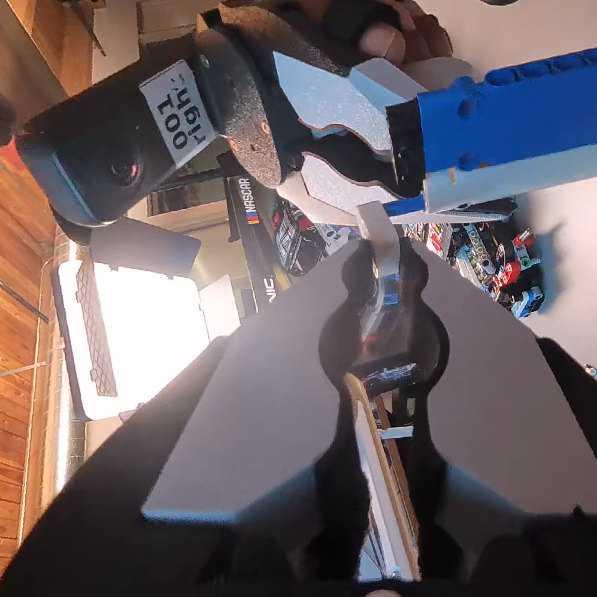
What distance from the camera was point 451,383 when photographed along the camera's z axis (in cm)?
8.2

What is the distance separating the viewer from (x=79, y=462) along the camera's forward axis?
351.2cm

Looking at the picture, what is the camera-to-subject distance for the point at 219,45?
0.202 metres

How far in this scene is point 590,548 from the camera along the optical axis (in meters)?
0.055

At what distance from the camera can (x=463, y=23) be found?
1.196ft

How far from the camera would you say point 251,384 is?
8.7 centimetres

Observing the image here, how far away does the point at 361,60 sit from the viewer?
15.9cm

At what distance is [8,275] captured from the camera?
476.6cm

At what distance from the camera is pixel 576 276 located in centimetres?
29.1
